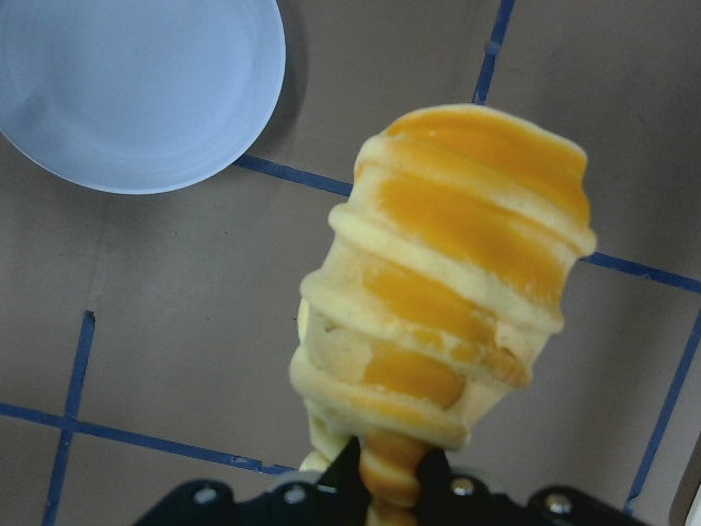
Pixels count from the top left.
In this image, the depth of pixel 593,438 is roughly 44.1 cm.
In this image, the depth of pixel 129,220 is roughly 38.7 cm.
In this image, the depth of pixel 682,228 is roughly 41.5 cm.
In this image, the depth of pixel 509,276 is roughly 11.5 cm.
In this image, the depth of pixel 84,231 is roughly 38.6 cm.
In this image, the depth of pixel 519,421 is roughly 43.4 cm.
